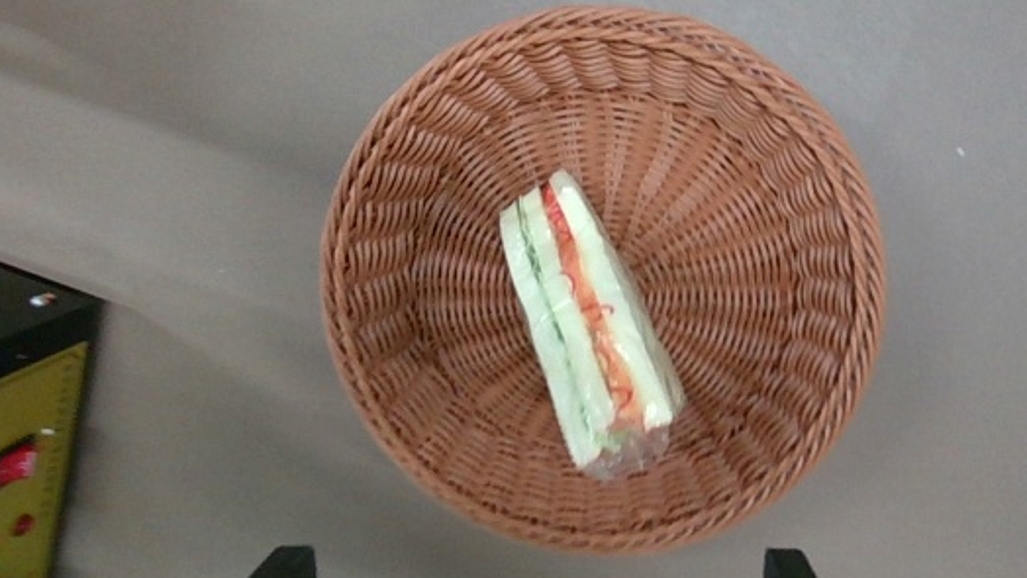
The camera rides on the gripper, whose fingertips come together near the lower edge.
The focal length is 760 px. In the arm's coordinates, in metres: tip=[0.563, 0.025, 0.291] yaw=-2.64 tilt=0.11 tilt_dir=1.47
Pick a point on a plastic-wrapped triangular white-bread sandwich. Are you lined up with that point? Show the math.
Plastic-wrapped triangular white-bread sandwich: pixel (612, 383)
Where the gripper would land: (600, 321)
Gap right in the image ≈ 0.006 m
Gap up in the image ≈ -0.024 m
Image right, in the arm's axes = (cos(yaw), sin(yaw)) = (cos(-2.64), sin(-2.64)) = (-0.877, -0.481)
Image up, in the arm's axes = (-sin(yaw), cos(yaw)) = (0.481, -0.877)
Move = gap right × image right + gap up × image up = 0.006 × (-0.877, -0.481) + (-0.024) × (0.481, -0.877) = (-0.017, 0.018) m
New position = tip + move = (0.563, 0.025) + (-0.017, 0.018) = (0.546, 0.043) m
Distance to move = √((-0.017)² + 0.018²) = 0.025 m
Lined up (within 0.02 m)? 0.025 ≥ 0.02, so no
